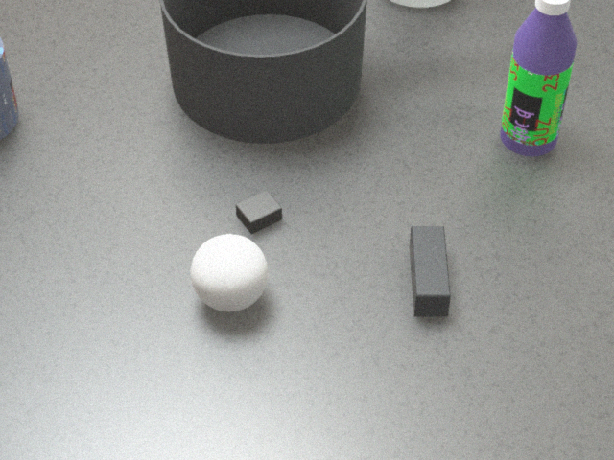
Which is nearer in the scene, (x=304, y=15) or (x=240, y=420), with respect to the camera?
(x=240, y=420)

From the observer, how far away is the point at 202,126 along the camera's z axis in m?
1.271

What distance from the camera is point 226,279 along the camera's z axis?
107.5cm

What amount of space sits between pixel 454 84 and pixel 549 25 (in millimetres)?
188

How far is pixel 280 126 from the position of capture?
4.067 ft

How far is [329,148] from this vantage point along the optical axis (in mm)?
1253

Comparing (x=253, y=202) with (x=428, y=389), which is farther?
(x=253, y=202)

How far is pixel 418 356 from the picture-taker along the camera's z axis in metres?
1.091

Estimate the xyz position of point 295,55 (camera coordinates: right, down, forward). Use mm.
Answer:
(-10, -160, 1173)

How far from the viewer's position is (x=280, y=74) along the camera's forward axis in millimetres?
1187

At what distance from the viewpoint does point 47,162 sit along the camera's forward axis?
1.242 metres

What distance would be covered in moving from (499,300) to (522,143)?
183 millimetres

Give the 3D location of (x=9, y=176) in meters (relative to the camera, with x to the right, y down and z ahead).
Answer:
(-0.285, -0.051, 1.230)

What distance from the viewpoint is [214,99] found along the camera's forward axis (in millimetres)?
1227

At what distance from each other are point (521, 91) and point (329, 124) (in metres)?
0.195

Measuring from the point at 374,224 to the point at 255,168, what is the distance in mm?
133
